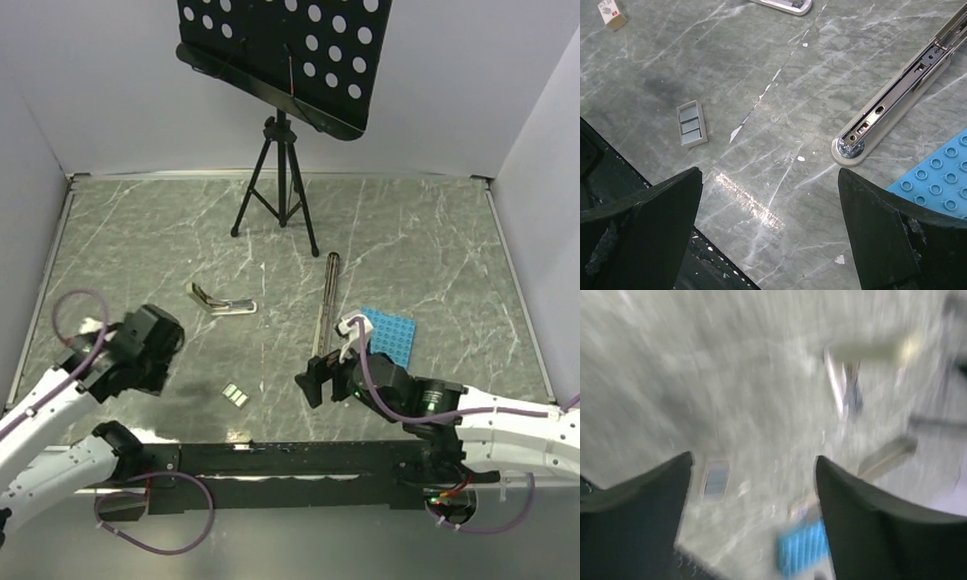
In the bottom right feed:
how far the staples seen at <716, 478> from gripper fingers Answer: approximately 18 cm
